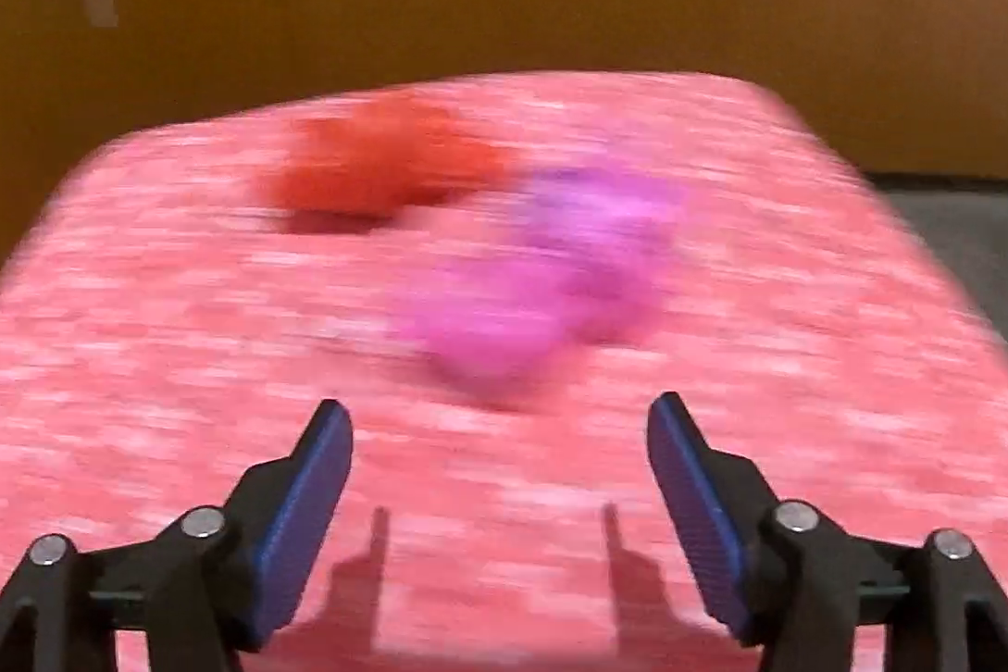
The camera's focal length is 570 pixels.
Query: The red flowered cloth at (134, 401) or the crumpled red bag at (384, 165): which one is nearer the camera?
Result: The red flowered cloth is in front.
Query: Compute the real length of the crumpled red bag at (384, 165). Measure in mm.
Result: Roughly 114 mm at its longest.
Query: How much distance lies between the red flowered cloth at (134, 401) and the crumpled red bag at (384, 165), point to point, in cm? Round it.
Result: Best guess: 15 cm.
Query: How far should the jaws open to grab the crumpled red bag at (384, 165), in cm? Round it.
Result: Around 6 cm, I'd say.
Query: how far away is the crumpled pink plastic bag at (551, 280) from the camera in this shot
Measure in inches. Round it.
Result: Its depth is about 8 in.
